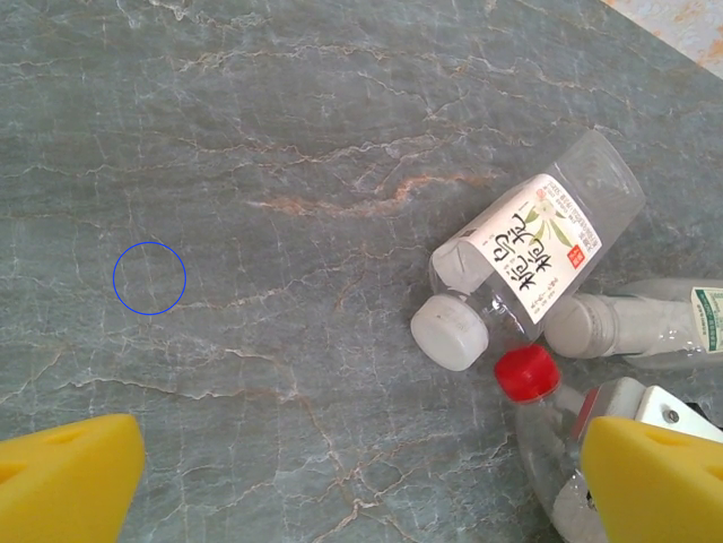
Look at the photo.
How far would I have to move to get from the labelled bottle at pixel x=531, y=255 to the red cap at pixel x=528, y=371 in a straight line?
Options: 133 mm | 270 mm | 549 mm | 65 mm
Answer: 65 mm
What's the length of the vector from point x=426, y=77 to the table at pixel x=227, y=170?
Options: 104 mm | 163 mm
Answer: 163 mm
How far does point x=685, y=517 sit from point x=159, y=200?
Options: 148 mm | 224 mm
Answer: 224 mm
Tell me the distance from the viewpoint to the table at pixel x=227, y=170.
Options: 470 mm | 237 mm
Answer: 237 mm
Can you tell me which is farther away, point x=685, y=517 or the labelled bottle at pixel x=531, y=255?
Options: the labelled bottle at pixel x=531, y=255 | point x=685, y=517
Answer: the labelled bottle at pixel x=531, y=255
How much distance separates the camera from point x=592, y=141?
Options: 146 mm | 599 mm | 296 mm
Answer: 296 mm
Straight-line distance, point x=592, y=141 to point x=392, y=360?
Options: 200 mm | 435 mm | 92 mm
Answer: 200 mm
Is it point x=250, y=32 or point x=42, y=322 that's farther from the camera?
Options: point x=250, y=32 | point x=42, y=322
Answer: point x=250, y=32
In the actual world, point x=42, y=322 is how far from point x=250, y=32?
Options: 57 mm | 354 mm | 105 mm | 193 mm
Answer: 193 mm
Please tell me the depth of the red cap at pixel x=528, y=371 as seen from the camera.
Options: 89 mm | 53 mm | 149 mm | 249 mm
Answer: 249 mm
